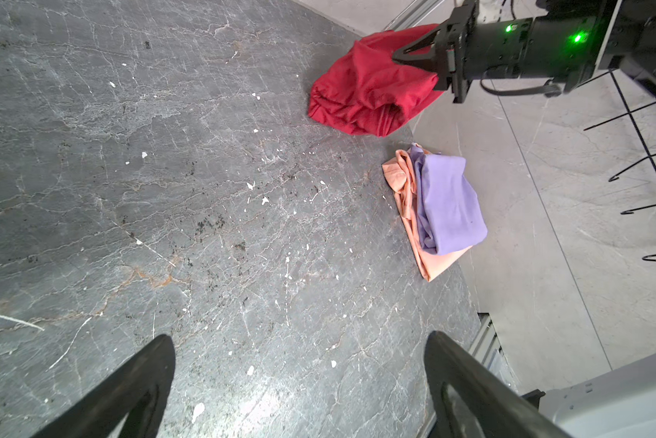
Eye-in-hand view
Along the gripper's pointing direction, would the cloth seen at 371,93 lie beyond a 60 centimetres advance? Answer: no
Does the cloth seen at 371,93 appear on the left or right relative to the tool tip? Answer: right
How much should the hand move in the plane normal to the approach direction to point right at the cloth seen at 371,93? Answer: right: 10.5 centimetres and up: 5.6 centimetres
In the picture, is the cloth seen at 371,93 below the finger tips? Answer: no
